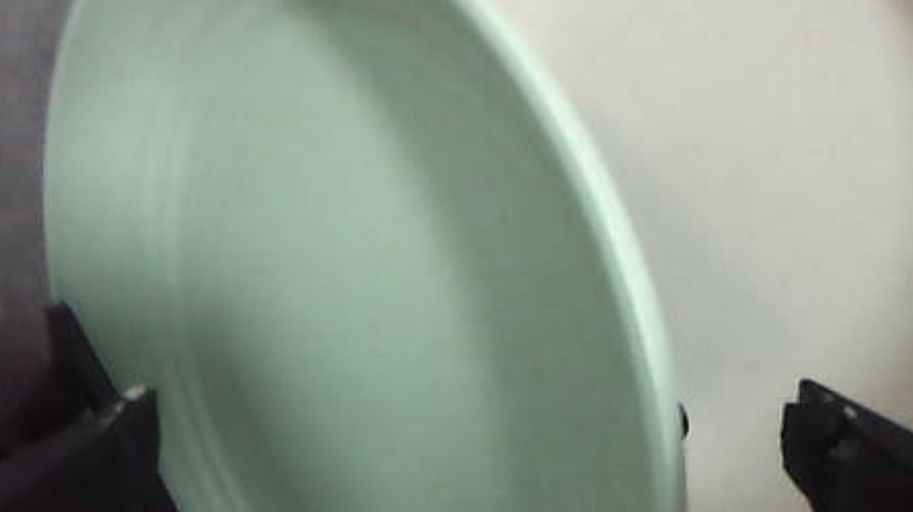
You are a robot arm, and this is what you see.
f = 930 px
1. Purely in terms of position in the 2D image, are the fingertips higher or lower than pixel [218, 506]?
higher
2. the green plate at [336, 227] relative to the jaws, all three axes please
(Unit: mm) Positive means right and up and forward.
-31, +0, +77
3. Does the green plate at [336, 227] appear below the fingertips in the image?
no
